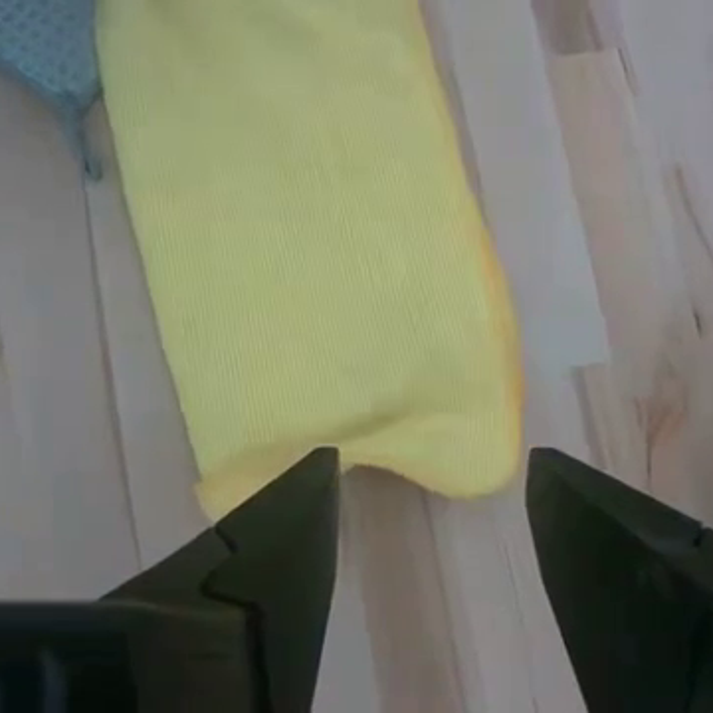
how far ahead of the gripper tips is the yellow towel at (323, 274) along its axis
Answer: Around 16.8 cm forward.
To center the gripper on the yellow towel, go left or right?
Answer: It's left for the yellow towel.
I need to point straight at the cyan terry cloth at (28, 36). How much left/right, how much up/down?
Answer: Approximately 16.6 cm to the left and 9.1 cm up.
Distance from the jaw tips to the cyan terry cloth at (28, 36) along the approach axis?
Answer: Roughly 22.1 cm ahead of the tips.
